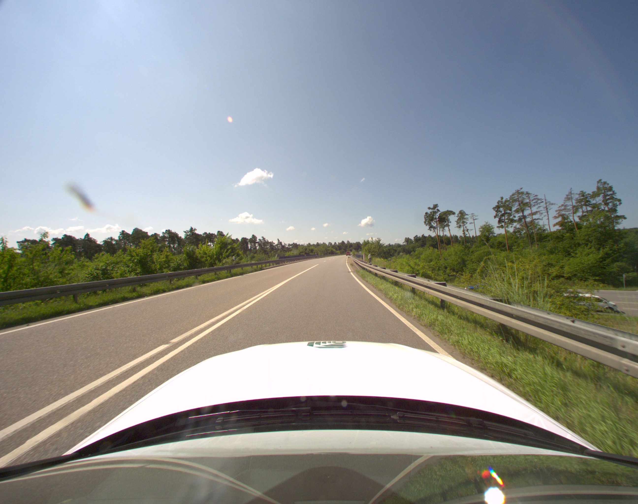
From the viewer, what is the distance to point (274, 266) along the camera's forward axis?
84.9 feet

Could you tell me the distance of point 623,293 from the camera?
1434 inches

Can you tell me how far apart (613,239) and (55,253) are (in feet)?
287

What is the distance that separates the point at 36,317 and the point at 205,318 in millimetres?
4164

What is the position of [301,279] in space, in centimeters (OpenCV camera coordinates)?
(-120, 161, 1323)

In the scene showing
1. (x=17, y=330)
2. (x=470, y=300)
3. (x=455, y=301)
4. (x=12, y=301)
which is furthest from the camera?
(x=12, y=301)

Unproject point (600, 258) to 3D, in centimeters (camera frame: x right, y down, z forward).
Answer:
(5901, 159, 5088)

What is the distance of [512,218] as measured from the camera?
65791 millimetres

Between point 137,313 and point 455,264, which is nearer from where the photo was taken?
point 137,313

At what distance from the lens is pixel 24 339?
449 centimetres

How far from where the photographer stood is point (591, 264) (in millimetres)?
46841

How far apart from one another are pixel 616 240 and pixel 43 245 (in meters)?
88.5

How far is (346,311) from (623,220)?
282 ft

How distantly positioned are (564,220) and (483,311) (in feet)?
327

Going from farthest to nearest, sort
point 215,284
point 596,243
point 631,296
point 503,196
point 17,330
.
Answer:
point 503,196 > point 596,243 > point 631,296 > point 215,284 > point 17,330

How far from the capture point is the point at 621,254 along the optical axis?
53.0m

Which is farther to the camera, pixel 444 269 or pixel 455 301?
pixel 444 269

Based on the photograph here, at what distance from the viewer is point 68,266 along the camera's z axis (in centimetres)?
1014

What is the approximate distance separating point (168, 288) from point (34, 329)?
16.5ft

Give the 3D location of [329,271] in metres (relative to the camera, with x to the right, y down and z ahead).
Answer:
(0.52, 1.65, 18.91)

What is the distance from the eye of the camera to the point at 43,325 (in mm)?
5393

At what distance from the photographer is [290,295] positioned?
28.1ft

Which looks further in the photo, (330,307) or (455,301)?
(330,307)
